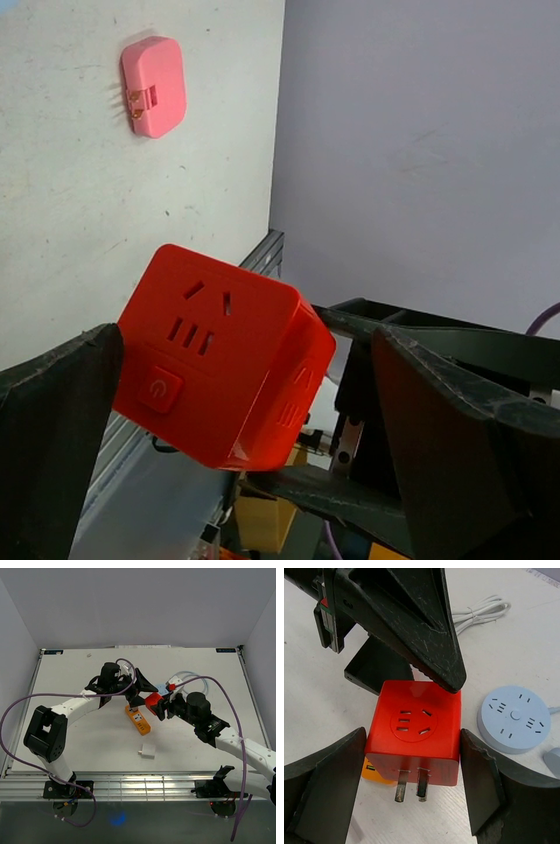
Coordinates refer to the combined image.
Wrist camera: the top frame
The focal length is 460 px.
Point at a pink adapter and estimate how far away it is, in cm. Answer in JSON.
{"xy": [154, 85], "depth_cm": 33.0}
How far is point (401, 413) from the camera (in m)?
0.12
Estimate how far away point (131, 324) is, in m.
0.15
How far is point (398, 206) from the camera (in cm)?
68.1
